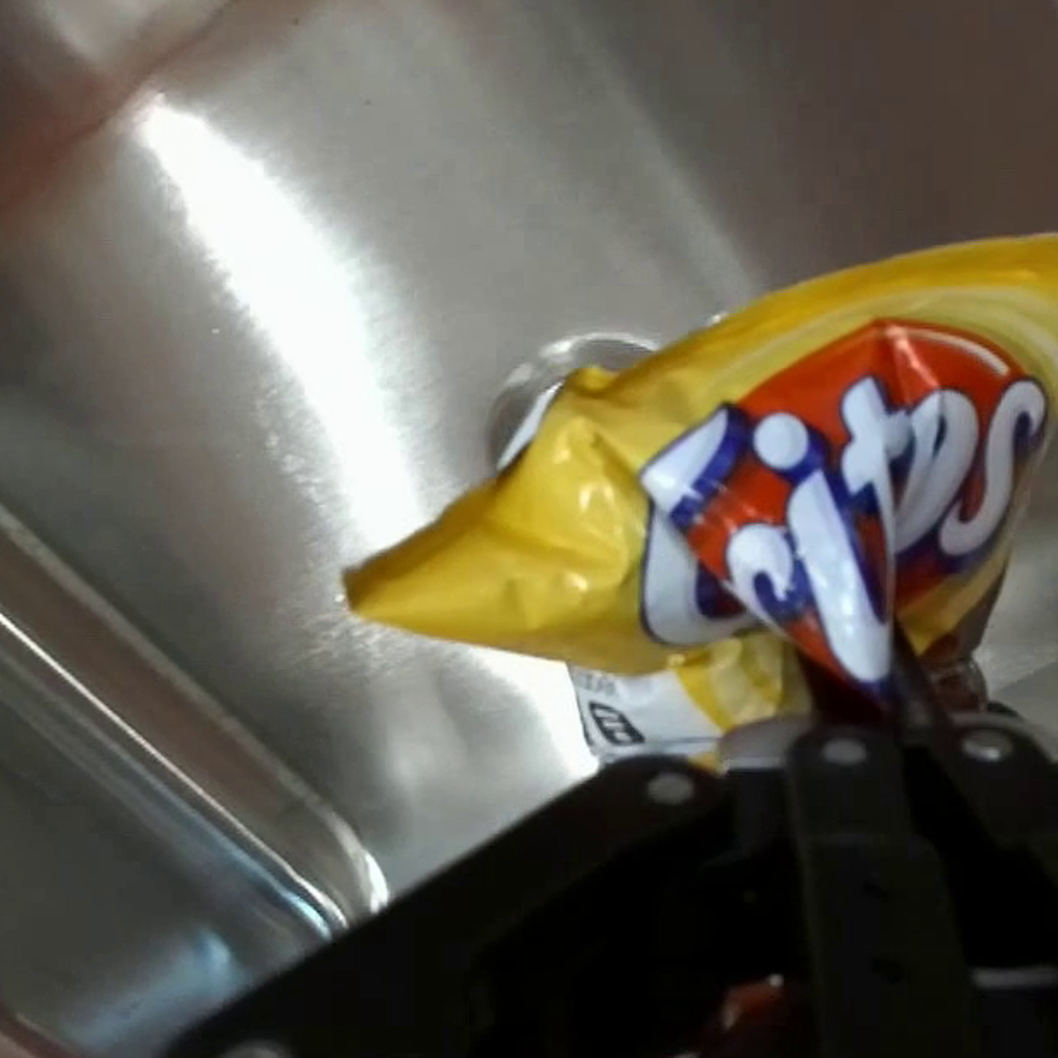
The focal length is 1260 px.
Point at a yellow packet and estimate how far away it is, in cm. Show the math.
Location: (769, 481)
Edges: (695, 332), (827, 665)
Apparent span = √((827 − 695)² + (665 − 332)²) = 358 px
Real span ≈ 4.6 cm
Depth = focal length × real span ÷ apparent span = 1260 × 4.6 ÷ 358 = 16.2 cm
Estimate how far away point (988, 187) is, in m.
0.31
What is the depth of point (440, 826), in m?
0.44
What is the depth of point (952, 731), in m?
0.13
